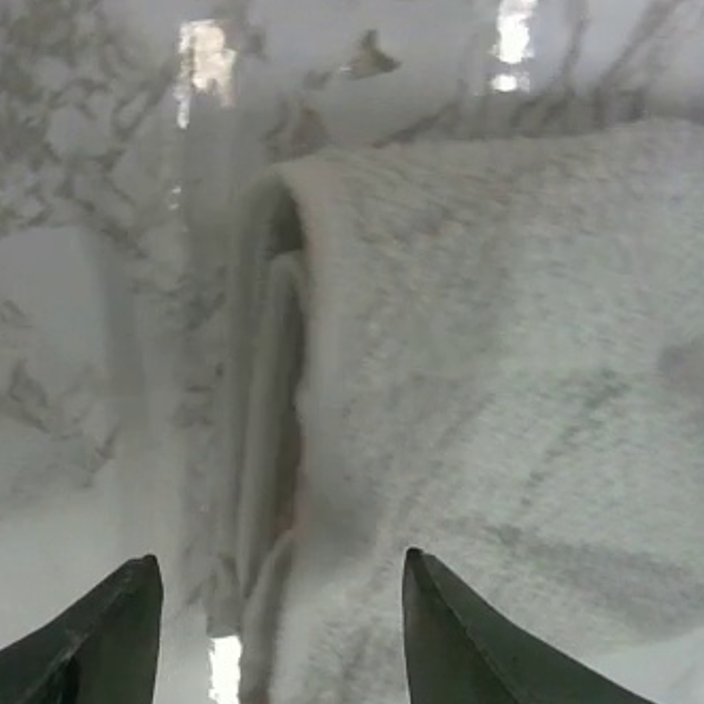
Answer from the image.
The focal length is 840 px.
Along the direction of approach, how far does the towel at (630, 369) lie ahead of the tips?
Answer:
About 3.9 cm.
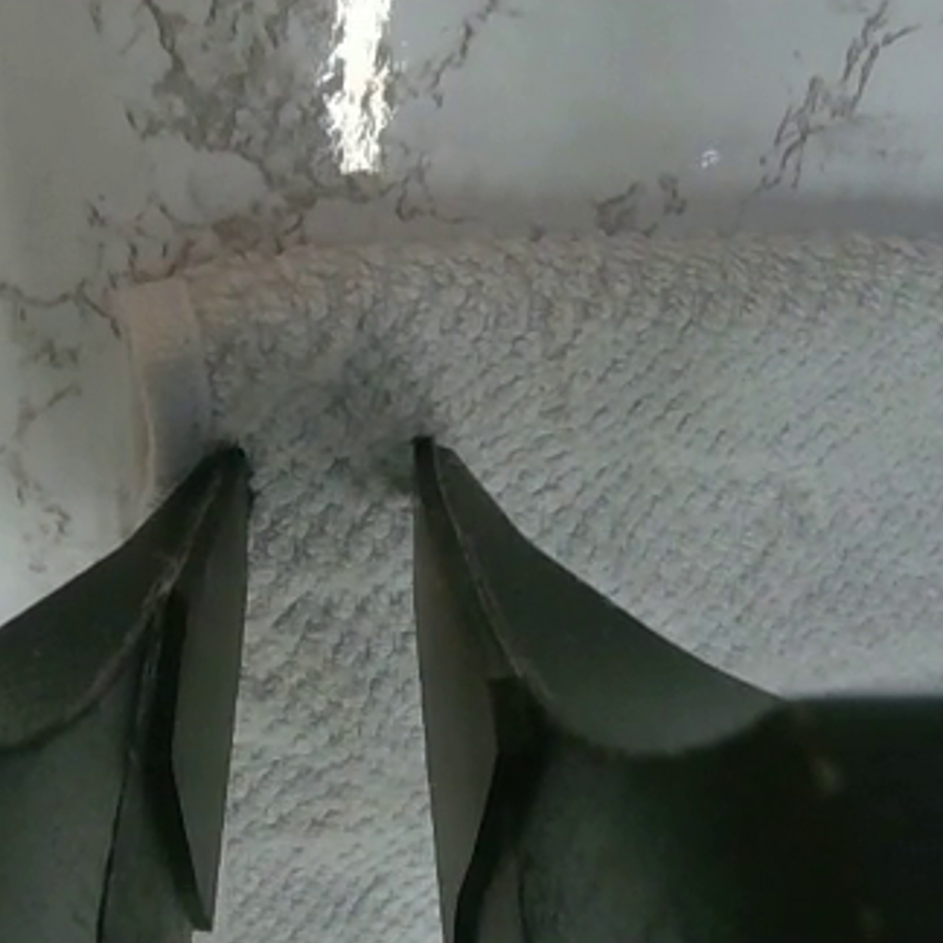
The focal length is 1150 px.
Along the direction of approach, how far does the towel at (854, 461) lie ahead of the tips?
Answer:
About 1.3 cm.
